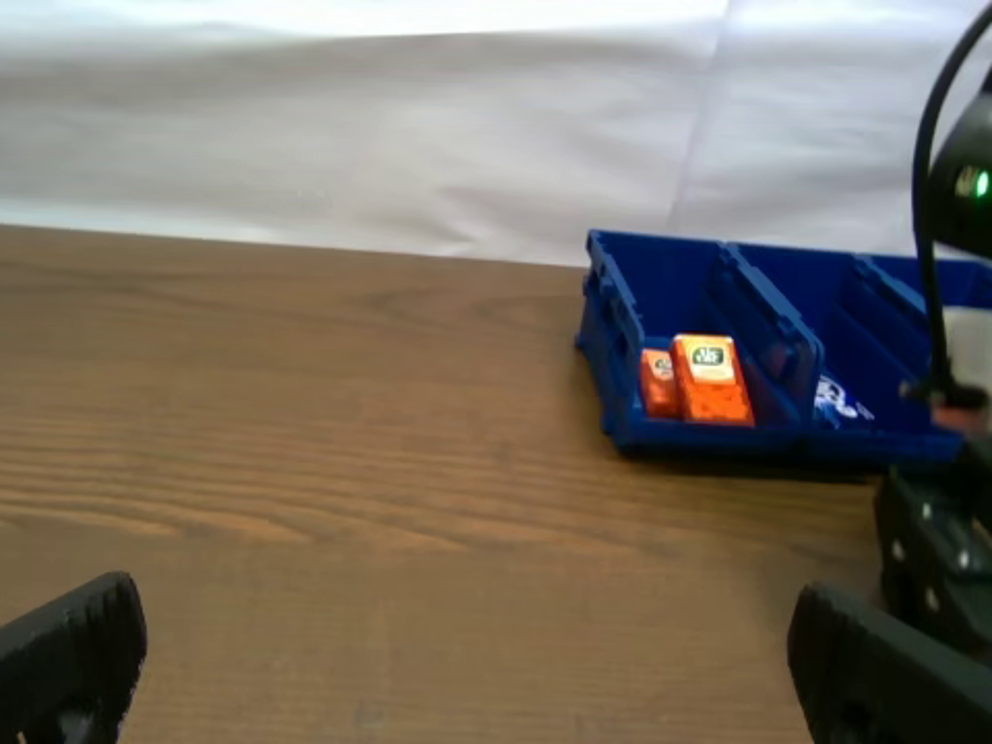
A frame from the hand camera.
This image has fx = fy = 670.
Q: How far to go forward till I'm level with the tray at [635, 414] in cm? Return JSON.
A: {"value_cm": 24.6}
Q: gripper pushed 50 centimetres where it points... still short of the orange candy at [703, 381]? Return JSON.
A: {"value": false}
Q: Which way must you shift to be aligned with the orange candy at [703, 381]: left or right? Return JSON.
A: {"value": "right"}
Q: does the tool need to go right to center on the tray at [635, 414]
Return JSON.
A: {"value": true}
